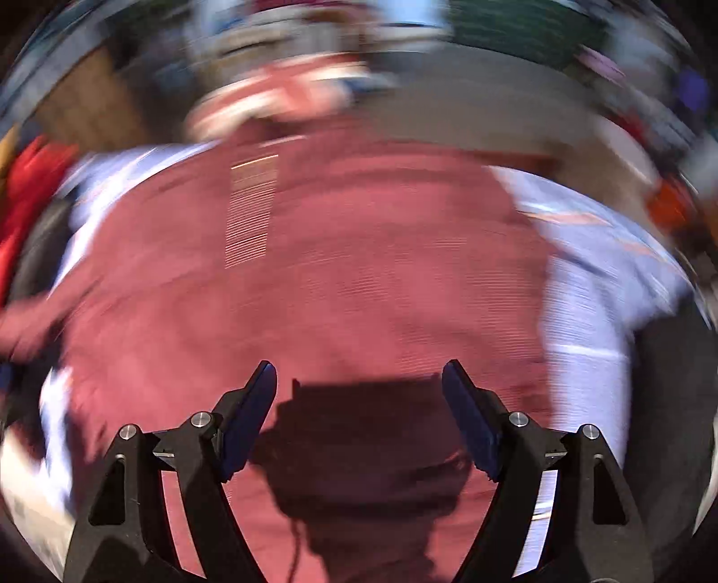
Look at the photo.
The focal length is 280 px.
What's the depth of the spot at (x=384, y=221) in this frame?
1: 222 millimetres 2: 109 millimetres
1
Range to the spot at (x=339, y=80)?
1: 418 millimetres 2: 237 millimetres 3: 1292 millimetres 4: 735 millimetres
1
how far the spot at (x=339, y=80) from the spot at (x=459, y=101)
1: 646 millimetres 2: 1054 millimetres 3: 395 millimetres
2
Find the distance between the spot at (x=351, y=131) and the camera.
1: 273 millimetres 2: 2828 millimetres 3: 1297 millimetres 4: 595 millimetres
1
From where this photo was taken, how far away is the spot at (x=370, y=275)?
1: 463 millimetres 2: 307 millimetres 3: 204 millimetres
3
